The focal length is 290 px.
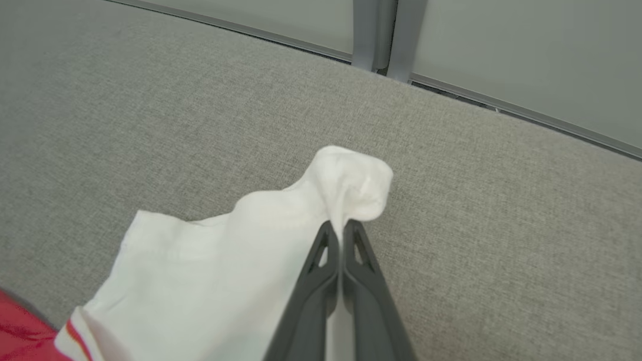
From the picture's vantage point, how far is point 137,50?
0.760ft

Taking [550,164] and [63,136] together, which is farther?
[63,136]

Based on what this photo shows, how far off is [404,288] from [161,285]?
4.11 inches

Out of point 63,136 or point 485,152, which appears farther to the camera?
point 63,136

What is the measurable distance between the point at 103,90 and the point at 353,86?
0.173m

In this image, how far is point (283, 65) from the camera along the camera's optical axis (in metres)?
0.200

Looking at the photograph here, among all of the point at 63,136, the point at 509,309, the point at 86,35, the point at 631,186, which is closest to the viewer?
the point at 509,309

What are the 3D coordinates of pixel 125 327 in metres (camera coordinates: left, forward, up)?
(0.083, 0.121, -0.063)

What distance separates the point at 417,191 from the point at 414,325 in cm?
6.0

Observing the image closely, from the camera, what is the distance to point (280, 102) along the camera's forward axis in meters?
0.180

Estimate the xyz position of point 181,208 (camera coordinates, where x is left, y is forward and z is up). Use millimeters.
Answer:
(71, 149, -14)

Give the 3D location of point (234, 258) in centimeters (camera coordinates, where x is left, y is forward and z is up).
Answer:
(3.6, 12.1, -3.3)

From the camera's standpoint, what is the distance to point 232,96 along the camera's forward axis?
0.616 ft

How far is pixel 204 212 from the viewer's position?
14.6 cm

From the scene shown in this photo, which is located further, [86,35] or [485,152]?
[86,35]

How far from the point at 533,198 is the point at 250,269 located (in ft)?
0.435

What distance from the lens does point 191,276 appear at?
12.5 cm

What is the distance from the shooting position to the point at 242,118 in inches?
6.94

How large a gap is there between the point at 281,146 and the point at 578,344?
0.157m

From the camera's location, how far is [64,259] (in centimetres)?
14.4

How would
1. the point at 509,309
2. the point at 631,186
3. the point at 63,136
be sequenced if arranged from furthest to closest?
the point at 63,136, the point at 631,186, the point at 509,309

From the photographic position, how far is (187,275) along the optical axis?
0.411 feet

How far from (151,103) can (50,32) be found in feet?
0.587
